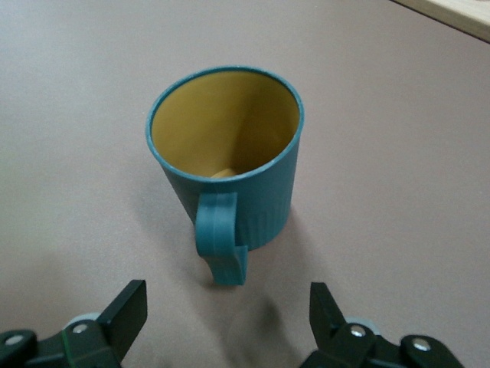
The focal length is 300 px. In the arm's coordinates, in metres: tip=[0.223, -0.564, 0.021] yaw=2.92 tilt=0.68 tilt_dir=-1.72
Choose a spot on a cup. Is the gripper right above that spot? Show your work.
Cup: at (223, 128)
Going straight down, the gripper lands at: (234, 310)
Offset right in the picture ≈ -0.002 m
Offset up in the picture ≈ 0.109 m
Picture right, in the arm's axes = (cos(yaw), sin(yaw)) = (cos(2.92), sin(2.92)) = (-0.976, 0.220)
Picture up, in the arm's axes = (-sin(yaw), cos(yaw)) = (-0.220, -0.976)
Move = offset right · picture right + offset up · picture up = -0.002 · (-0.976, 0.220) + 0.109 · (-0.220, -0.976) = (-0.022, -0.107) m
Target = tip + move = (0.223, -0.564) + (-0.022, -0.107) = (0.201, -0.671) m
Distance to move = √((-0.022)² + (-0.107)²) = 0.109 m
Lined up (within 0.02 m)? 0.109 ≥ 0.02, so no
